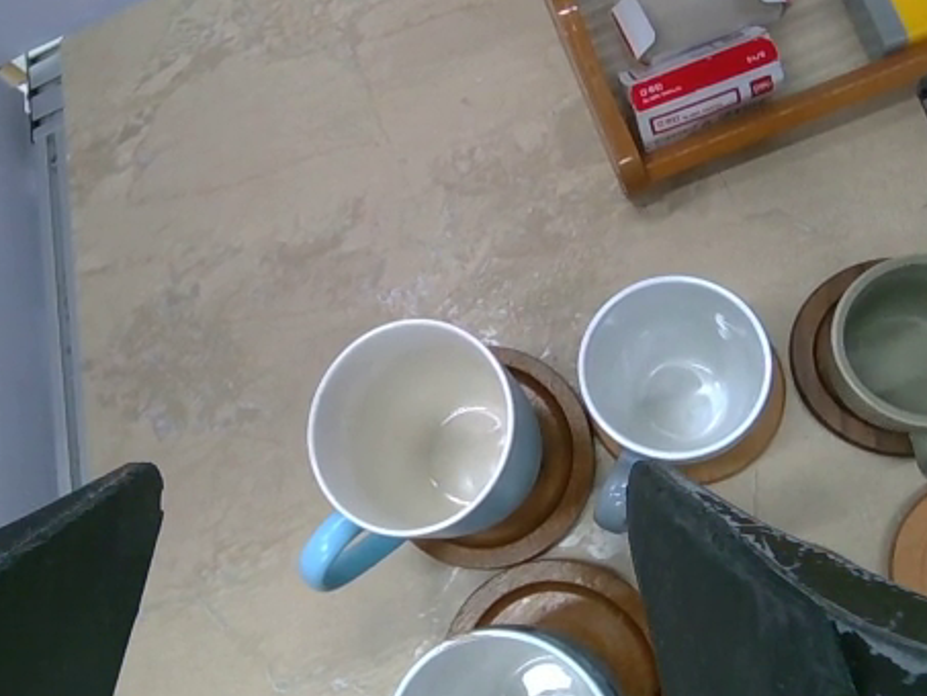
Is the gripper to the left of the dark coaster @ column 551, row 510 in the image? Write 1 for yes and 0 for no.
1

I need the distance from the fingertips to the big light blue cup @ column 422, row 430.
9.4 inches

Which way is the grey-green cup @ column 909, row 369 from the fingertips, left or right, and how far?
8.4 inches to the right

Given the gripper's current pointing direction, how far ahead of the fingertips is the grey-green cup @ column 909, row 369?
5.4 inches

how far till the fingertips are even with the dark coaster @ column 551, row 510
4.5 inches

